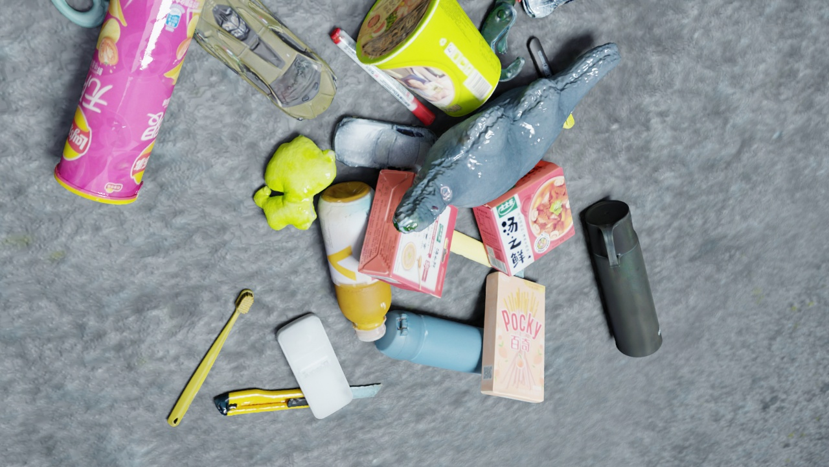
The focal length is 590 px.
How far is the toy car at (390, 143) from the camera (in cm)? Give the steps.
Opposite edges: (332, 138), (428, 151)
Real size across the view ~ 10.6 cm
Size in pixels = sqrt((428 - 332)**2 + (151 - 138)**2) = 97 px
Depth = focal length * real size / size in pixels = 590 * 10.6 / 97 = 64.5 cm
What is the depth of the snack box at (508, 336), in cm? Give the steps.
Opposite edges: (515, 276), (510, 398)
Real size across the view ~ 16.0 cm
Size in pixels = sqrt((515 - 510)**2 + (398 - 276)**2) = 122 px
Depth = focal length * real size / size in pixels = 590 * 16.0 / 122 = 77.4 cm
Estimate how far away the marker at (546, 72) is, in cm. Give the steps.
Opposite edges: (530, 37), (570, 128)
Real size across the view ~ 12.0 cm
Size in pixels = sqrt((570 - 530)**2 + (128 - 37)**2) = 99 px
Depth = focal length * real size / size in pixels = 590 * 12.0 / 99 = 71.5 cm
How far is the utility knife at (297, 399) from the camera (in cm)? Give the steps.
Opposite edges: (214, 404), (380, 387)
Real size across the view ~ 21.2 cm
Size in pixels = sqrt((380 - 214)**2 + (404 - 387)**2) = 167 px
Depth = focal length * real size / size in pixels = 590 * 21.2 / 167 = 74.9 cm
